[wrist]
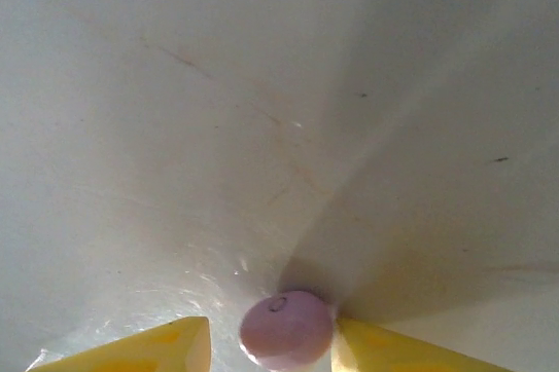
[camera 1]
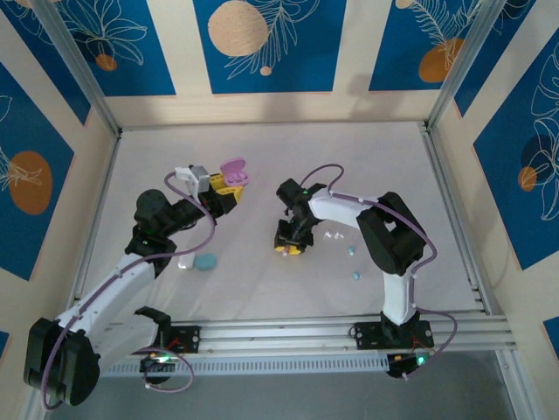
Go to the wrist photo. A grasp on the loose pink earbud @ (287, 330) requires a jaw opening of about 19 mm.
